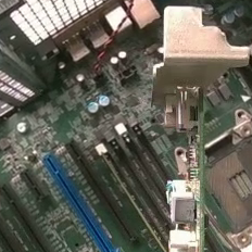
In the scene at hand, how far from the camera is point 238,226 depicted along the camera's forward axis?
32.3 centimetres

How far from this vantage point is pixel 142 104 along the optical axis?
0.336m

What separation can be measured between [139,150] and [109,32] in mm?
90

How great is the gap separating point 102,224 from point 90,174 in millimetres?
40

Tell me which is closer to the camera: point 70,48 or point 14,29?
point 14,29

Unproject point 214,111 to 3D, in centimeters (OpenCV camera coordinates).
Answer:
(6.9, -1.1, 33.4)

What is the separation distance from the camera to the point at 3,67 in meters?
0.249

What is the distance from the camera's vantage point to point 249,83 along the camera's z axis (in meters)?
0.335

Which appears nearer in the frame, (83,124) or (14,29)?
(14,29)

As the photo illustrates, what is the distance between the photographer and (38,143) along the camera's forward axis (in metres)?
0.337

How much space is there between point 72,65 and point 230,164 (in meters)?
0.143

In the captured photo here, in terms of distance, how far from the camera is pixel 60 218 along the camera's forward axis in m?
0.331

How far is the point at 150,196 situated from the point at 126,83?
0.089 meters

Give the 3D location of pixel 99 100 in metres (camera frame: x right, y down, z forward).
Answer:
(-0.020, -0.019, 0.334)

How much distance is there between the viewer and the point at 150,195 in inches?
12.83

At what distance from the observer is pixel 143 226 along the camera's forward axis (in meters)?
0.326

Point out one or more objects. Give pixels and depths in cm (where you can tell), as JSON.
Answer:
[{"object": "silver bracket", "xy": [204, 44], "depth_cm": 12.3}, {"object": "motherboard", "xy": [3, 186], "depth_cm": 32.7}, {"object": "gpu", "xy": [196, 228]}]
